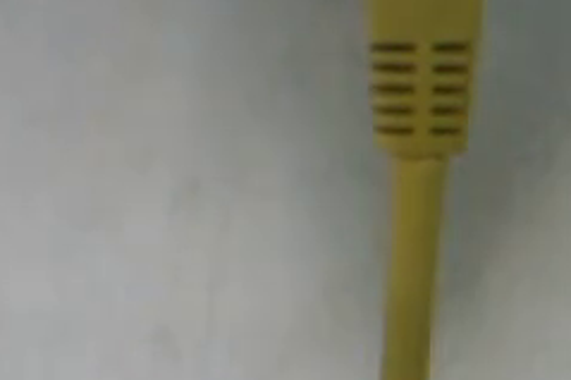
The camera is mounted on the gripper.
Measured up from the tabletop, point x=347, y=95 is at 0.000 meters.
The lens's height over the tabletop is 0.148 meters.
